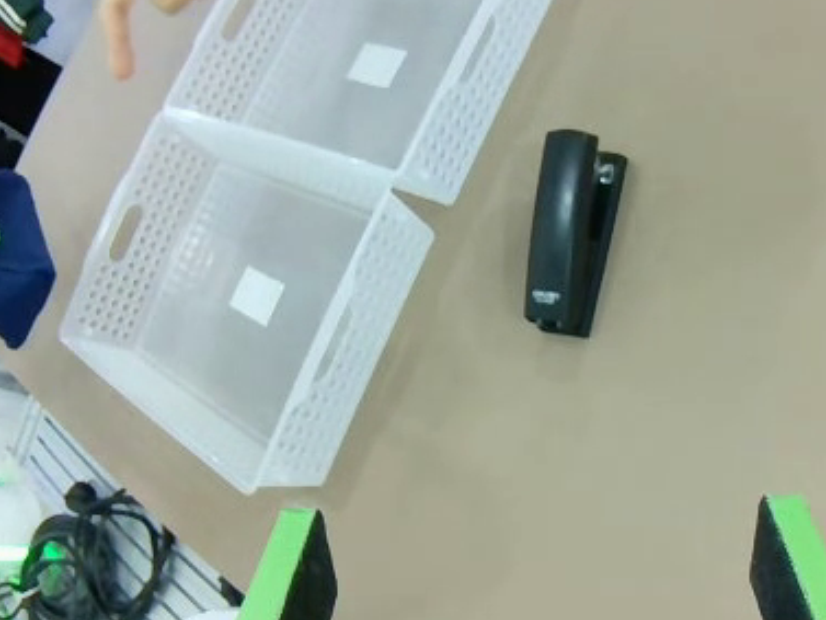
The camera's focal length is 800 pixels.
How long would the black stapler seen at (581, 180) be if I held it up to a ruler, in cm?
I'd guess 11.4 centimetres.
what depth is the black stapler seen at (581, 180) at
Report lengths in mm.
Maybe 448 millimetres.
